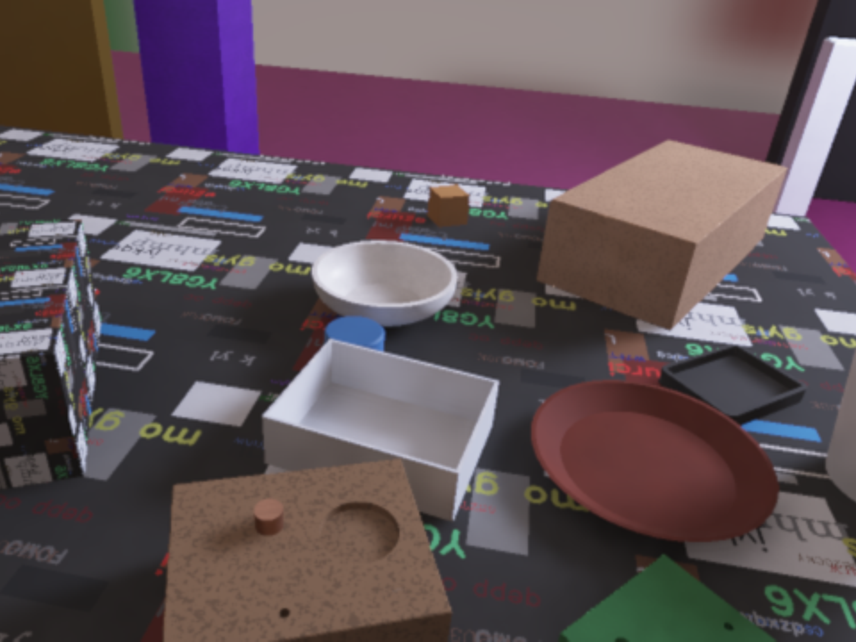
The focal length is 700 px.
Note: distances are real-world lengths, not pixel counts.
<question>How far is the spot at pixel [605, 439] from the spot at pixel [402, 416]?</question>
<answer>approximately 12 cm</answer>
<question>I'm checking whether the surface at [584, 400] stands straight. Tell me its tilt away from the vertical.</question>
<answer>approximately 55 deg</answer>
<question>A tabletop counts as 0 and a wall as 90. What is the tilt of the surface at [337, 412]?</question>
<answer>approximately 0 deg</answer>
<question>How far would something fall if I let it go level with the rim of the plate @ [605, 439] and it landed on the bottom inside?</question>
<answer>approximately 1 cm</answer>
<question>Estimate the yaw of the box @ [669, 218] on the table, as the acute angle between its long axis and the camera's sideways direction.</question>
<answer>approximately 53 deg</answer>
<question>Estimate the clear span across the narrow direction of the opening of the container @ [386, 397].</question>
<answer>approximately 8 cm</answer>
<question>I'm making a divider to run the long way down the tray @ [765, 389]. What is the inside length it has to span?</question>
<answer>approximately 7 cm</answer>
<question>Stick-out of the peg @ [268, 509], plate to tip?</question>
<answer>approximately 1 cm</answer>
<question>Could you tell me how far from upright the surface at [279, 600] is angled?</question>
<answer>approximately 89 deg</answer>
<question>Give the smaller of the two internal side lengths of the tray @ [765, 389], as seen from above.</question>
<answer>approximately 5 cm</answer>
